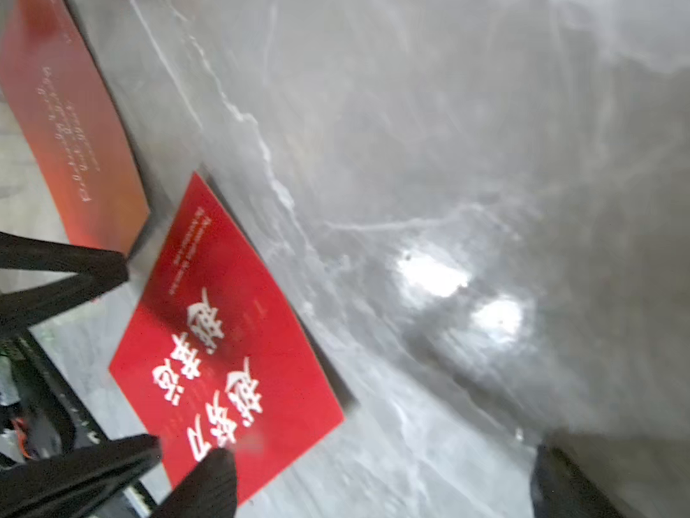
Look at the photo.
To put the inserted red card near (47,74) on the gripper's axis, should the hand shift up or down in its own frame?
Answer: Up.
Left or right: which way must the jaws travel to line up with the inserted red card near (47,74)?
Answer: Left.
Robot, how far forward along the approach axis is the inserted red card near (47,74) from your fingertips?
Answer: Around 15.6 cm.
